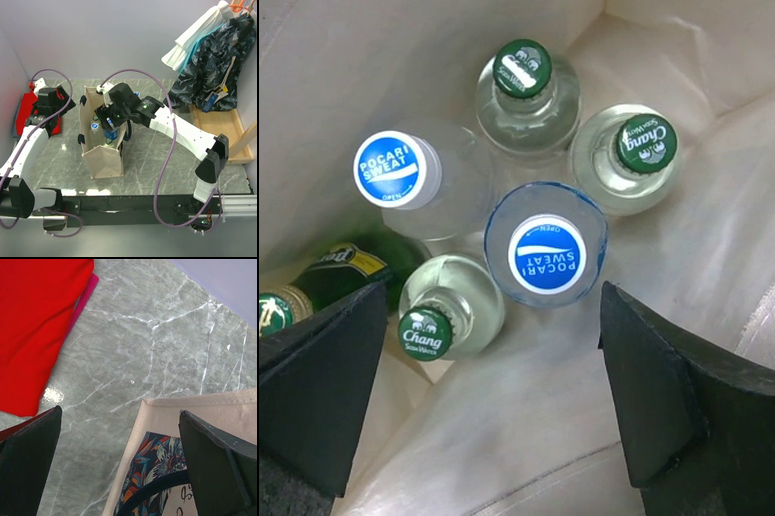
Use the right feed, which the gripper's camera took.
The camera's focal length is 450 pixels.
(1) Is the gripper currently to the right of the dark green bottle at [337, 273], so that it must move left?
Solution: Yes.
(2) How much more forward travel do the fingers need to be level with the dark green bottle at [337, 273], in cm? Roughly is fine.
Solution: 7 centimeters.
